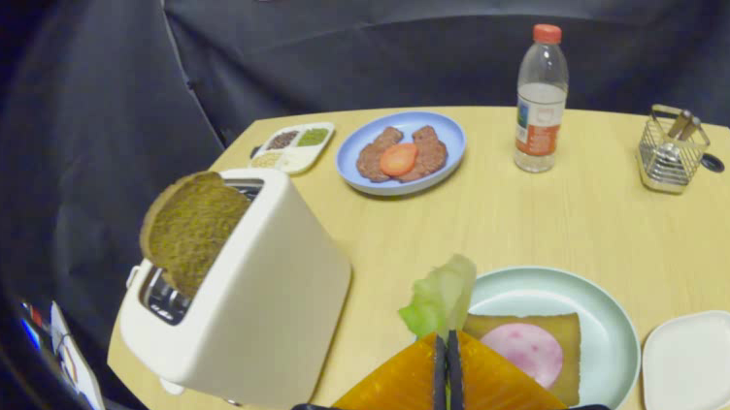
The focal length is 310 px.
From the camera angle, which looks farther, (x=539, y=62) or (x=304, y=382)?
(x=539, y=62)

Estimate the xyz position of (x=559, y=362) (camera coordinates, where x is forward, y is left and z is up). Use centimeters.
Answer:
(19.3, -15.2, -15.9)

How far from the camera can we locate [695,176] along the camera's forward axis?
0.28m

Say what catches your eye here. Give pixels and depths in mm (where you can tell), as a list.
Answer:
- clear bottle [541,99]
- small white square tray [695,366]
- cream toaster [251,300]: 207 mm
- wire holder [671,151]
- desk [601,223]: 303 mm
- round pale plate [613,330]: 196 mm

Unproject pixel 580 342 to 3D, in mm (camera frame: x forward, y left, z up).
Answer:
(206, -183, -149)

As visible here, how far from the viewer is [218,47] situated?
701 mm

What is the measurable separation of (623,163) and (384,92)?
56.3 cm

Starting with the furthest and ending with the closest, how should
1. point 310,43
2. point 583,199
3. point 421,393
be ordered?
point 310,43, point 583,199, point 421,393

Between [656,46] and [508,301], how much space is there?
706mm

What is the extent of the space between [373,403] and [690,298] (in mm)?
356

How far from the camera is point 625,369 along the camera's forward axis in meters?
0.16

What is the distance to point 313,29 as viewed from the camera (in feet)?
2.08

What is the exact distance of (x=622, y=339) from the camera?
0.595 ft

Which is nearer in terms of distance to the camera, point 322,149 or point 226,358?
point 226,358

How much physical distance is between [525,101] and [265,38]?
67.7 centimetres

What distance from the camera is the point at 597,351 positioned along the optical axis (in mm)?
194

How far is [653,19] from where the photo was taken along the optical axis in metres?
0.32

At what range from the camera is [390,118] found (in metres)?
0.56
